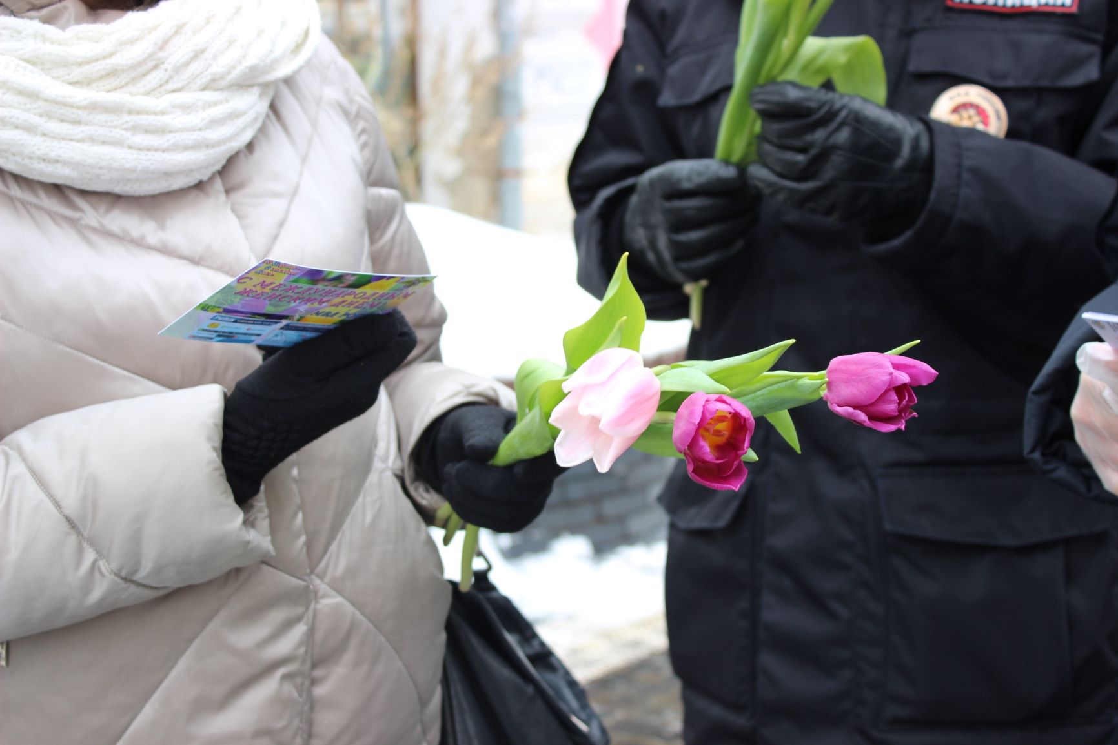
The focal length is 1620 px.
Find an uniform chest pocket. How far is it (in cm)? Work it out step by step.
Position in the image: (1009, 73)
Edges: (908, 62), (1091, 84)
Size in pixels = √((1091 - 908)² + (84 - 62)²) = 184 px
Real size ≈ 16.0 cm
Depth = focal length × real size / size in pixels = 1620 × 16.0 / 184 = 140.9 cm
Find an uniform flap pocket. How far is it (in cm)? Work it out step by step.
Position in the image: (1006, 57)
Edges: (913, 50), (1100, 64)
Size in pixels = √((1100 - 913)² + (64 - 50)²) = 188 px
Real size ≈ 16.3 cm
Depth = focal length × real size / size in pixels = 1620 × 16.3 / 188 = 140.5 cm
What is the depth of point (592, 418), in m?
0.877
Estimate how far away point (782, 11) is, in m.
1.295
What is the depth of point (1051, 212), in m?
1.343
